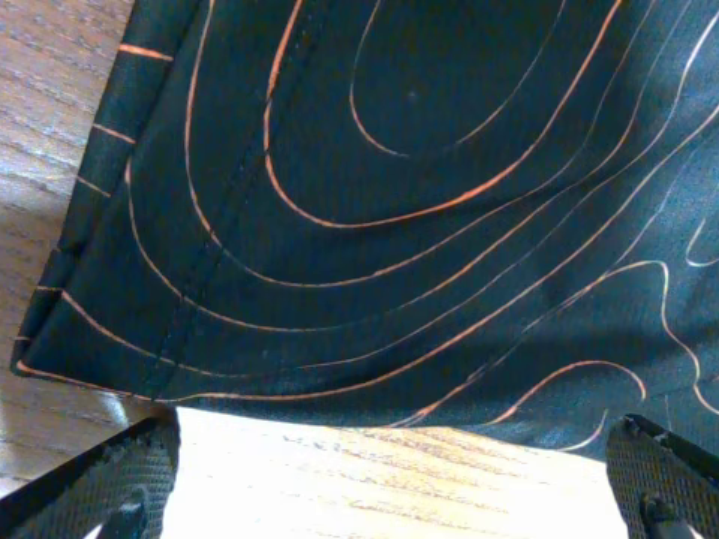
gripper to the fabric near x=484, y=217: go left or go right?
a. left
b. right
b
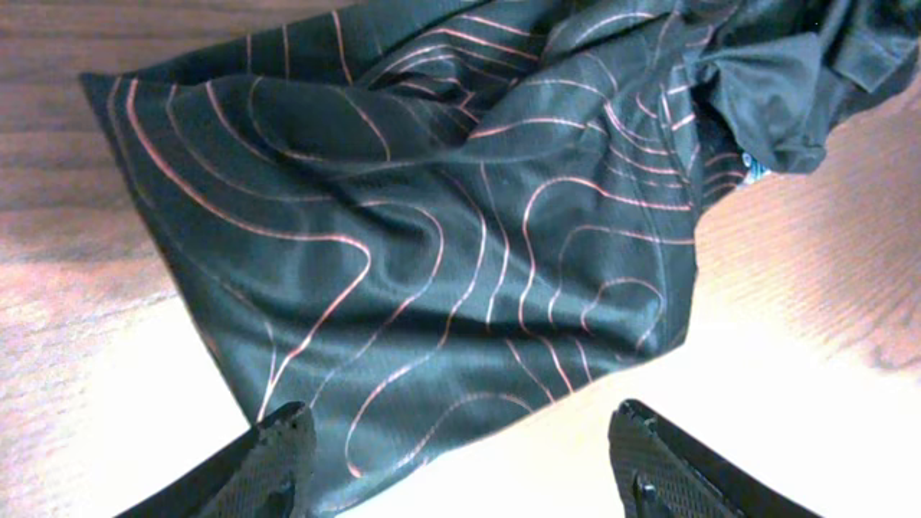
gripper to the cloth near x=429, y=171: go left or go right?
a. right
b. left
b
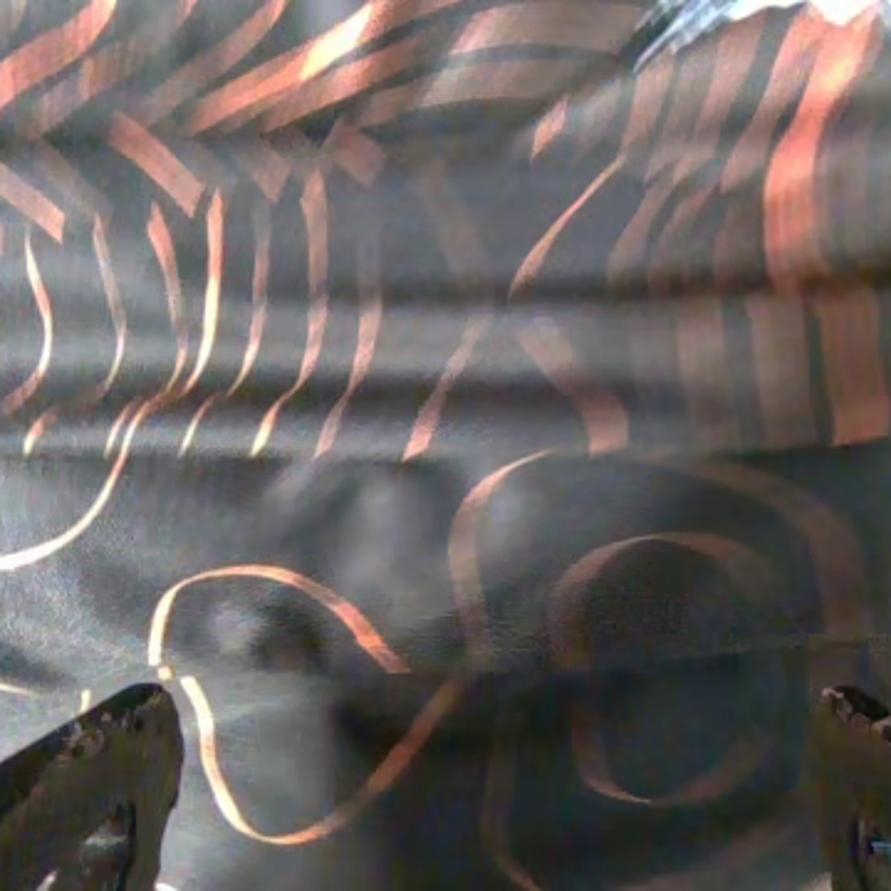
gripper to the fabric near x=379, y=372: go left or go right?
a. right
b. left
b
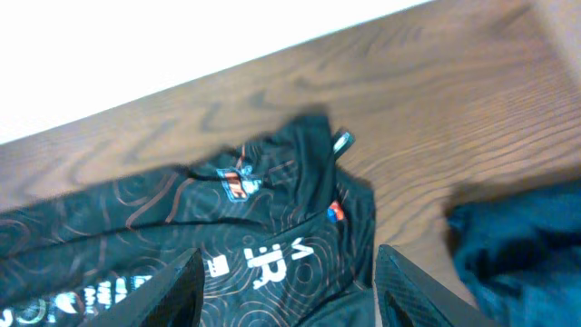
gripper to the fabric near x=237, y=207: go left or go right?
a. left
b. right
a
